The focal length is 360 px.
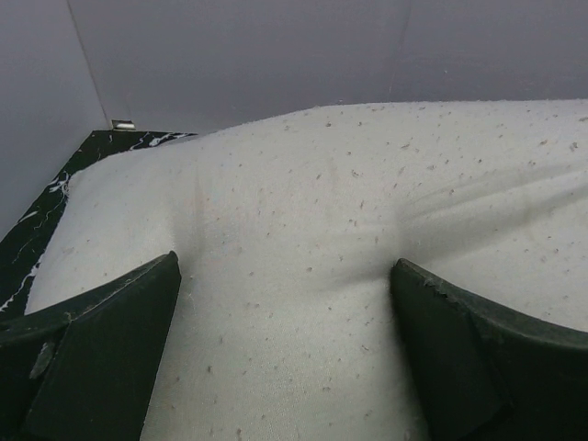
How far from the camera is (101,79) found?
1.584 ft

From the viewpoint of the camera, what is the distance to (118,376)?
0.10 m

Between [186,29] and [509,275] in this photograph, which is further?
[186,29]

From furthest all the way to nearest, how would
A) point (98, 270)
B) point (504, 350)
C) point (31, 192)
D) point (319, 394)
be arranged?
point (31, 192)
point (98, 270)
point (319, 394)
point (504, 350)

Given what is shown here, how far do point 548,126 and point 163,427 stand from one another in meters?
0.19

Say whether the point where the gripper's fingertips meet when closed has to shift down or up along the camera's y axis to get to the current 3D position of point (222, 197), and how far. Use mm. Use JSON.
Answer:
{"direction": "up", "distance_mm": 29}

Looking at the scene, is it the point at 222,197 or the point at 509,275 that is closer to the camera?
the point at 509,275

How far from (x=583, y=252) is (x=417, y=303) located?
0.07 meters

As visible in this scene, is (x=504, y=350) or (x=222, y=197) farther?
(x=222, y=197)

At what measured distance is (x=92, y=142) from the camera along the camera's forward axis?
1.539 feet

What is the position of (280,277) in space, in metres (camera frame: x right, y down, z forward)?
(-0.002, 0.019, 0.130)

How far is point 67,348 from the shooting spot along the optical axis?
7.6 cm

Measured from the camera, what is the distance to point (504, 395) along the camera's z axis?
0.07 metres

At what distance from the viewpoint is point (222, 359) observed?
0.12m

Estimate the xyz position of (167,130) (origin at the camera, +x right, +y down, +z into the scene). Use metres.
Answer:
(-0.173, -0.133, 0.520)

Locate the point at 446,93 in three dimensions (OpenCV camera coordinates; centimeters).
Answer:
(21.1, -17.2, 47.3)

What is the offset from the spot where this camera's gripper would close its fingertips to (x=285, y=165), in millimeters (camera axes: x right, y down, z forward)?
(1, -43, 5)

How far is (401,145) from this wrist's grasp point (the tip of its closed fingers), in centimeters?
7.3

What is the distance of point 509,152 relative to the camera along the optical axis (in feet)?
0.48

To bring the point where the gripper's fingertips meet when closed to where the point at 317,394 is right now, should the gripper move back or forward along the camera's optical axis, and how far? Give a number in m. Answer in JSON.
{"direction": "back", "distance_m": 0.039}

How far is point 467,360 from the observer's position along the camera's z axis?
85 millimetres

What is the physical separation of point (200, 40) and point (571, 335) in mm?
480

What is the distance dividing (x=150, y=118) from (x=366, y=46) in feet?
1.02

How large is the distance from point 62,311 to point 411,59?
1.565ft

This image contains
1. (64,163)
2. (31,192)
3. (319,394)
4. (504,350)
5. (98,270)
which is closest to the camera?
(504,350)

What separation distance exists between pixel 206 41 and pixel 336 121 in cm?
35.5

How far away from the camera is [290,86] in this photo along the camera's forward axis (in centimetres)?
47.8
